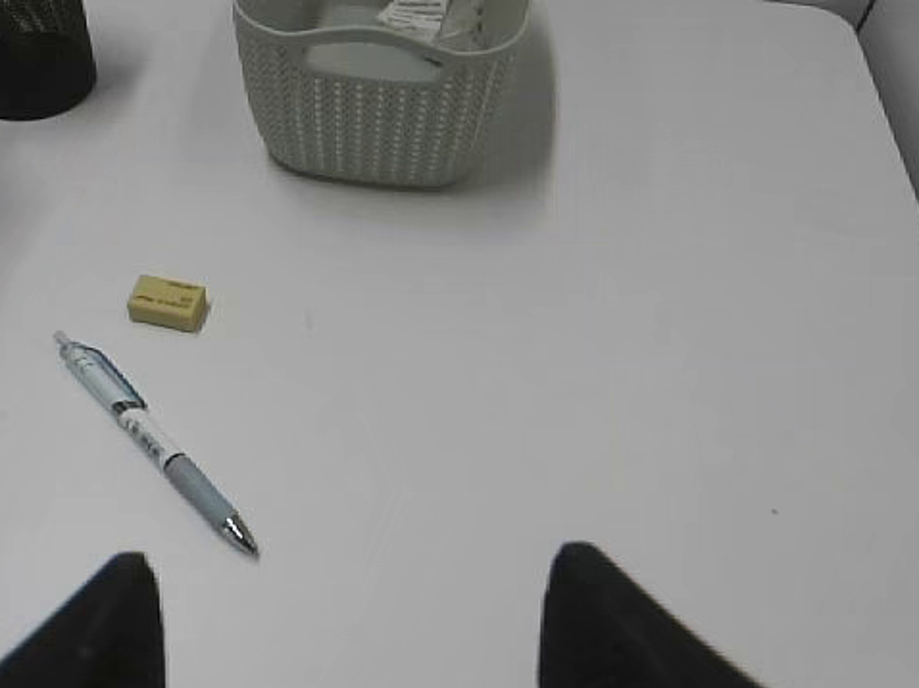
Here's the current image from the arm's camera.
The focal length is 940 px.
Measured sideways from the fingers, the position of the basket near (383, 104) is 0.020 m to the right.
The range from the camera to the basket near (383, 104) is 0.460 m.
